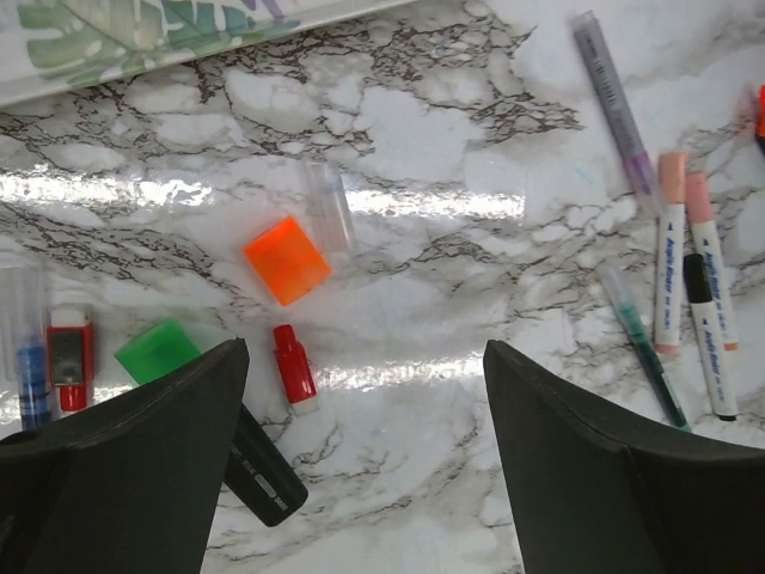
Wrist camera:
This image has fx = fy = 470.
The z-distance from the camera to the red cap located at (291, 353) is 21cm.
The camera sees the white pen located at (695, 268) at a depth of 29cm.
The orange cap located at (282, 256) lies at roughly 20cm from the camera.
